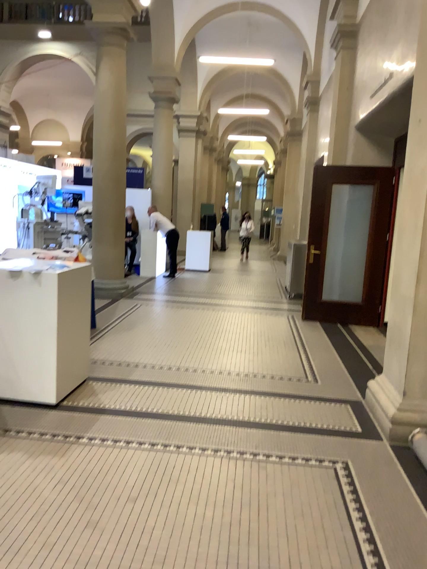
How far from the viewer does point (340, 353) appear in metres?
4.82

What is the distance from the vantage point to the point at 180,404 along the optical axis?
3576mm

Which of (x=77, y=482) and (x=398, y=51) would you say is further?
(x=398, y=51)

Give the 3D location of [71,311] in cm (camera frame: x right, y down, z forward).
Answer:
(-109, 25, 365)

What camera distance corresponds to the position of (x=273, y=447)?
3.01 m

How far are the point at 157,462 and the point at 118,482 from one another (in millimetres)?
292

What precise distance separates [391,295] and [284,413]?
1.22 m

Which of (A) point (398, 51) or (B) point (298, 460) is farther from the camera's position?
(A) point (398, 51)

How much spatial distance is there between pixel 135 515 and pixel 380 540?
115 centimetres

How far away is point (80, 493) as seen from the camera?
2416 mm

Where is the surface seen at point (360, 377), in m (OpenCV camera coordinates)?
(1.30, 0.88, 4.16)

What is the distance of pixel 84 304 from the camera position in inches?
153

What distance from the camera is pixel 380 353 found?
470cm

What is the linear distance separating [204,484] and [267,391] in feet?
4.70

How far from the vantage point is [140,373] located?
4.19 meters

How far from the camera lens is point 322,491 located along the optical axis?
255 centimetres

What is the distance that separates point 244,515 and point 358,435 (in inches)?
48.4

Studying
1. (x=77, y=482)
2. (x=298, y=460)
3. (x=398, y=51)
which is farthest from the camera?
(x=398, y=51)

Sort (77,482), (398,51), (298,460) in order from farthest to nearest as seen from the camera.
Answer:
(398,51) > (298,460) > (77,482)

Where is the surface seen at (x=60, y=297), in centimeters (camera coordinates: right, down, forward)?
(-111, 14, 344)

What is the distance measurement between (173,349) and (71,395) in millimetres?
1519

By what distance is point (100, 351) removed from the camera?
4.74 metres
